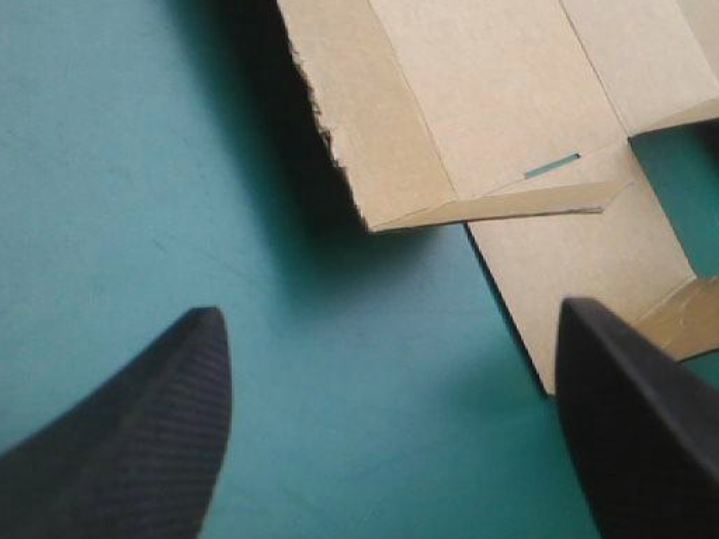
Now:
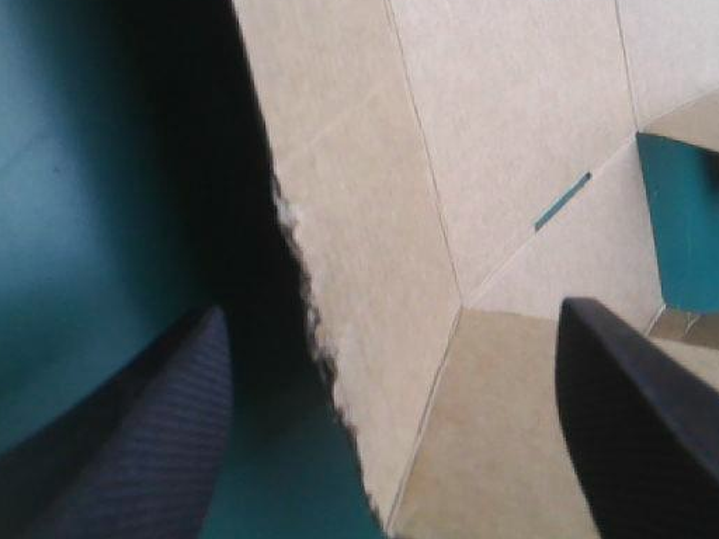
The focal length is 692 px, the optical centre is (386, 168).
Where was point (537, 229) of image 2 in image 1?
[526, 177]
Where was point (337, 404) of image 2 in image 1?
[335, 156]
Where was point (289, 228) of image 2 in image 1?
[299, 64]
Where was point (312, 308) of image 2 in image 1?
[315, 104]
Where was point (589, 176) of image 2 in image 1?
[577, 156]
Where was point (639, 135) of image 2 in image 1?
[630, 139]
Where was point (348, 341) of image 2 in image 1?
[342, 134]
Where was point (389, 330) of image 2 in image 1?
[377, 153]
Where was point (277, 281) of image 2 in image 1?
[317, 149]
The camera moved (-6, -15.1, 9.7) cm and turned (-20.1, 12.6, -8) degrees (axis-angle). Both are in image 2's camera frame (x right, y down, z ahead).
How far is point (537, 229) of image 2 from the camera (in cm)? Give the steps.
In image 1: (526, 177)
Lens distortion: small
With the camera's turn undone = (526, 177) rotated by (20.1, -12.6, 8) degrees = (389, -63)
Disparity in y = -63 − 229 = -292 px
Pixels from centre = -63 − 168 = -231 px
Depth = (focal length × move down − pixels from centre × move ahead) / disparity = (692 × (-15.1) − (-231) × 9.7) / (-292) = (-10449.2 − (-2240.7)) / (-292) = -8208.5 / (-292) = 28.1 cm
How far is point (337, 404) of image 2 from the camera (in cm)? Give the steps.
In image 1: (335, 156)
Lens distortion: small
With the camera's turn undone = (335, 156) rotated by (20.1, -12.6, 8) degrees = (187, -125)
Disparity in y = -125 − 404 = -529 px
Pixels from centre = -125 − 168 = -293 px
Depth = (focal length × move down − pixels from centre × move ahead) / disparity = (692 × (-15.1) − (-293) × 9.7) / (-529) = (-10449.2 − (-2842.1)) / (-529) = -7607.1 / (-529) = 14.4 cm
